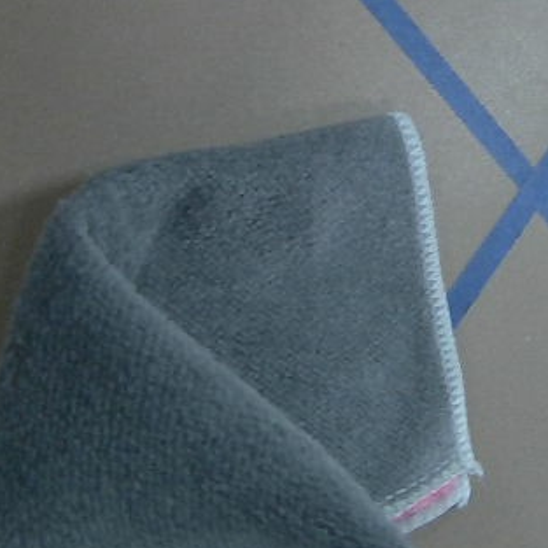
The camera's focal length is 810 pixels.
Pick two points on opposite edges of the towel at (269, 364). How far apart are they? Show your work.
Physical size ~ 13.2 cm
Endpoints: (0, 364), (457, 364)
Size in the image = 457 - 0 = 457 px
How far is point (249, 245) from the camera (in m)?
0.223
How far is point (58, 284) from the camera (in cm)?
19.3
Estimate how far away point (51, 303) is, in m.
0.192
